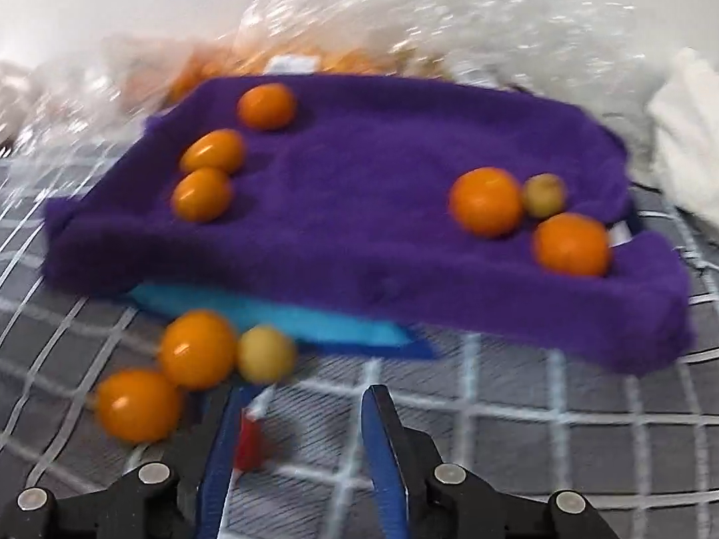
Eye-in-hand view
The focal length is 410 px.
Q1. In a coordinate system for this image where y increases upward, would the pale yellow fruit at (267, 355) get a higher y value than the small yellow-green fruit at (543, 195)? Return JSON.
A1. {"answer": "no"}

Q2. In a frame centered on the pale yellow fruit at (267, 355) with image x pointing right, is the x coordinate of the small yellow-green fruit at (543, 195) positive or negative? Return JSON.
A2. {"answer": "positive"}

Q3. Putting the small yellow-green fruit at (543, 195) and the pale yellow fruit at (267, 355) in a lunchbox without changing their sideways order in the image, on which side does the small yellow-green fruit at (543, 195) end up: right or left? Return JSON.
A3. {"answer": "right"}

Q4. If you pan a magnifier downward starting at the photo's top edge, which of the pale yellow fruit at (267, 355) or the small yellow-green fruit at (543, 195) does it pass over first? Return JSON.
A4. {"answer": "the small yellow-green fruit"}

